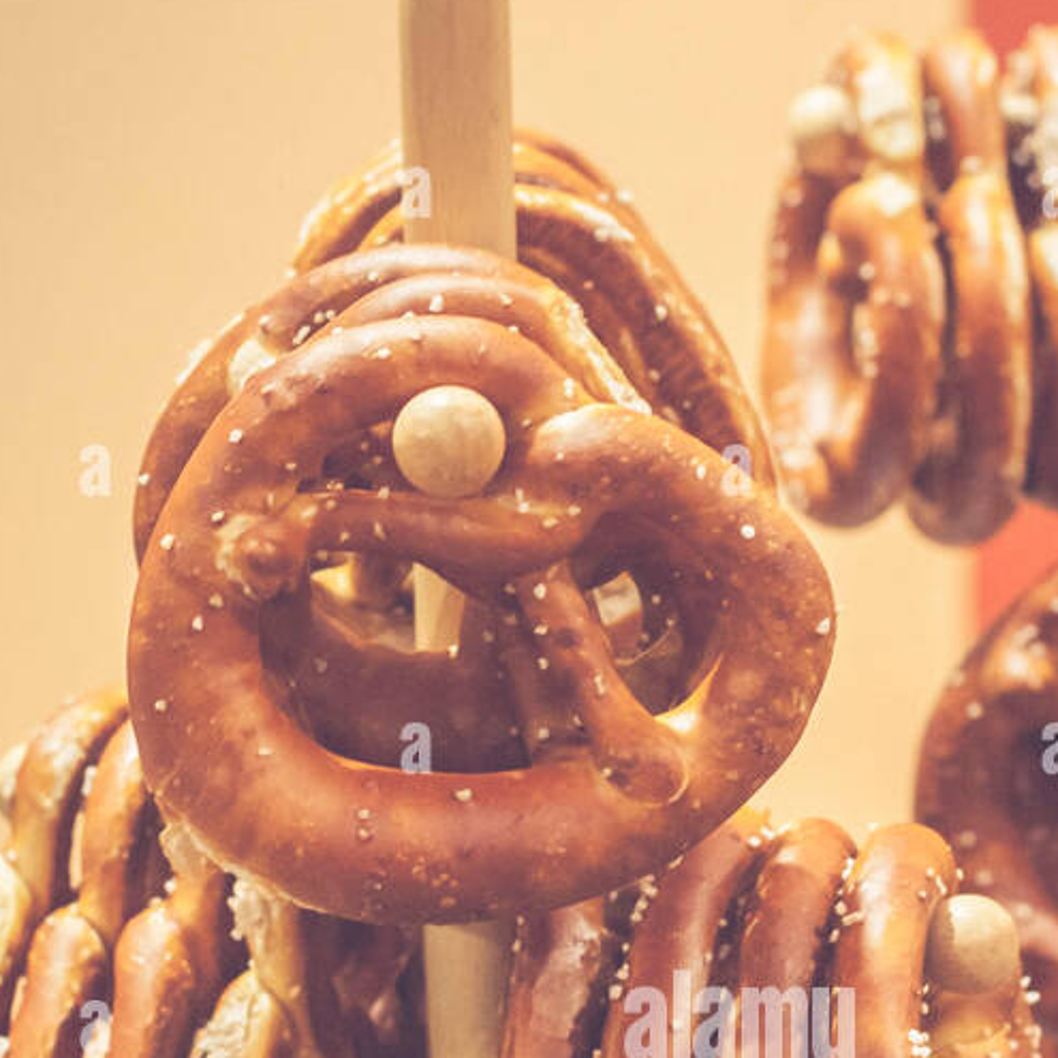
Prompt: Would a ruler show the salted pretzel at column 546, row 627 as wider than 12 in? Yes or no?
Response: no

